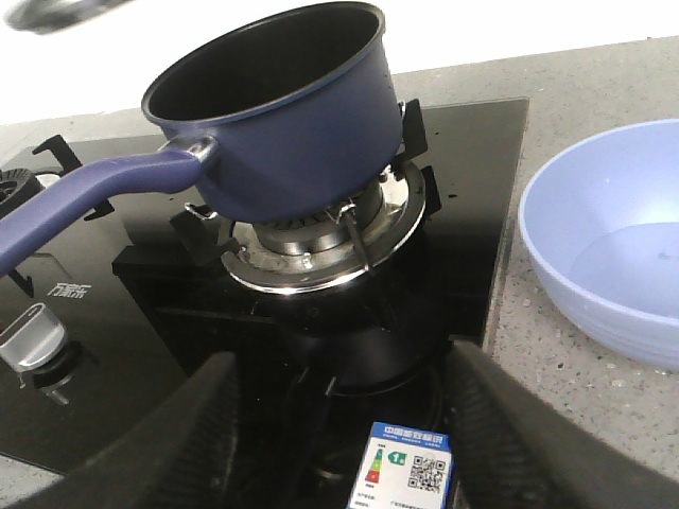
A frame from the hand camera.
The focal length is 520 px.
Using the camera's axis convention (x forward, y right, z up), give the vector in centimeters that goes from the gripper's fingertips to the long blue handle. -> [7.9, -11.8, 3.8]
